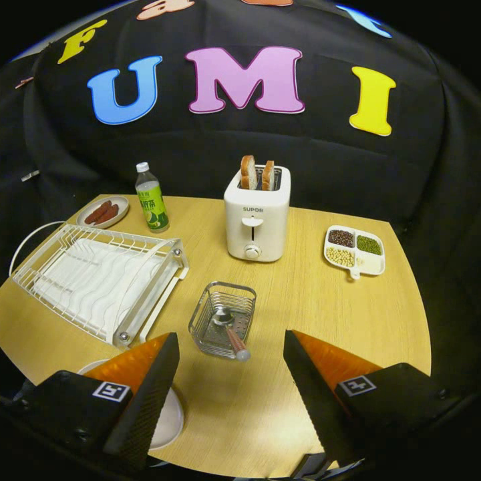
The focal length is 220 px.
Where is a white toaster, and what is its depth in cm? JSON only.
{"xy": [256, 208], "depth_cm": 35.6}
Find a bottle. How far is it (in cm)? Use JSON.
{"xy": [147, 184], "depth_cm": 46.0}
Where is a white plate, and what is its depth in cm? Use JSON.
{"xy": [117, 199], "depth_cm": 70.0}
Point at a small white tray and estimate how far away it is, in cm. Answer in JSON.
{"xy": [369, 262], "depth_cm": 40.4}
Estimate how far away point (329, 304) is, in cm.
34.6
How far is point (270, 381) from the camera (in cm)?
24.7
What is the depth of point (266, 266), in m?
0.432
